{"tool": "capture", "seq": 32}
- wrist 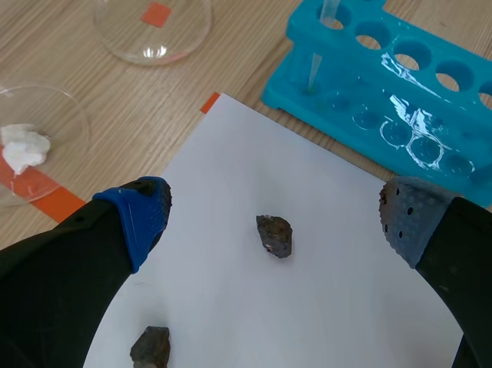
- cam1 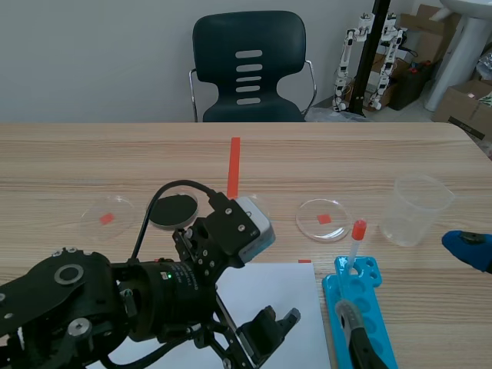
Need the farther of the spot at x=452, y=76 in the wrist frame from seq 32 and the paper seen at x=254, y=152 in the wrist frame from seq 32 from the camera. It's the paper seen at x=254, y=152 in the wrist frame from seq 32.
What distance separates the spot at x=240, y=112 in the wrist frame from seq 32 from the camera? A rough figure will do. 0.22 metres from the camera.
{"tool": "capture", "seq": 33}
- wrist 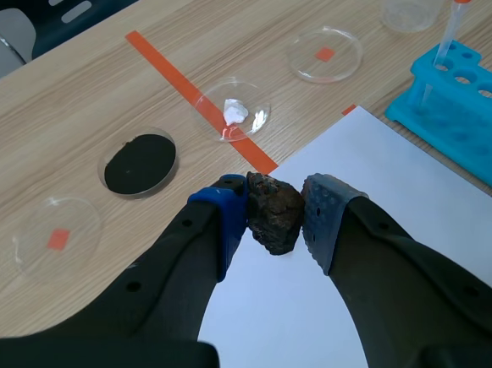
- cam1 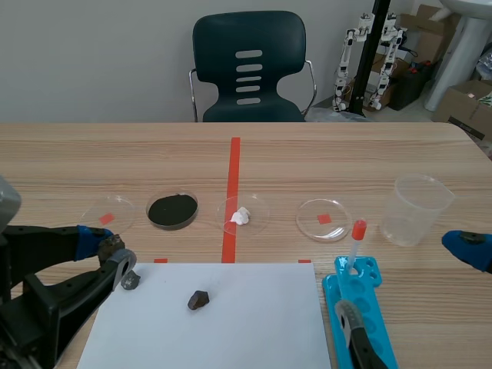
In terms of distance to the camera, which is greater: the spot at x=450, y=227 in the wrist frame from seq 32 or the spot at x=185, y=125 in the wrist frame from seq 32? The spot at x=185, y=125 in the wrist frame from seq 32 is the farther one.
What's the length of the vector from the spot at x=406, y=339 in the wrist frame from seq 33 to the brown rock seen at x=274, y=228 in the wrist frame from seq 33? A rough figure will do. It comes to 0.07 metres.
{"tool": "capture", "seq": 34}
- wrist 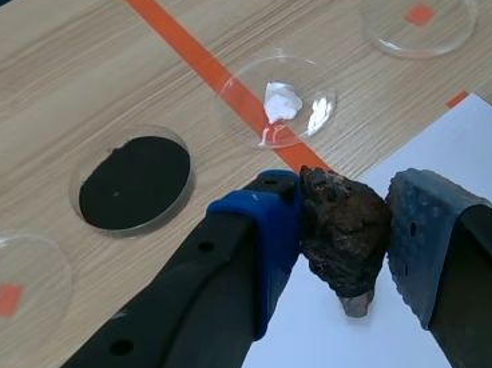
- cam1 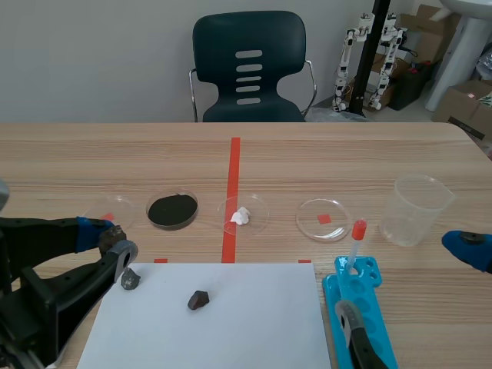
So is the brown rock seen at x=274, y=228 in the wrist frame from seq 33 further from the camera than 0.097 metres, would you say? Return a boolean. true
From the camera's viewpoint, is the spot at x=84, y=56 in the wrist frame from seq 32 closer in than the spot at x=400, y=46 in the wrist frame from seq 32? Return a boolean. false
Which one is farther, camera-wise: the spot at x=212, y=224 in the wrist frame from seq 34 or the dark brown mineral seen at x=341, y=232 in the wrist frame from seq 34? The dark brown mineral seen at x=341, y=232 in the wrist frame from seq 34 lies farther out.
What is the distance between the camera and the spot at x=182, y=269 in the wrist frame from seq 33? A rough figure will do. Looks like 0.09 metres.
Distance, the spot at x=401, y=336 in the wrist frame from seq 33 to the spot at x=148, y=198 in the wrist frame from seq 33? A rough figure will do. roughly 0.29 metres
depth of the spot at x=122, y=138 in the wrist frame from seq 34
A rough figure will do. About 0.41 metres.
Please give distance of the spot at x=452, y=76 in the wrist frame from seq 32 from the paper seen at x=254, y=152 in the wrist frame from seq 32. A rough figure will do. It's about 0.12 metres.
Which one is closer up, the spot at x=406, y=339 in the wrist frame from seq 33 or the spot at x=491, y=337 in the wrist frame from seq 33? The nearer one is the spot at x=491, y=337 in the wrist frame from seq 33.
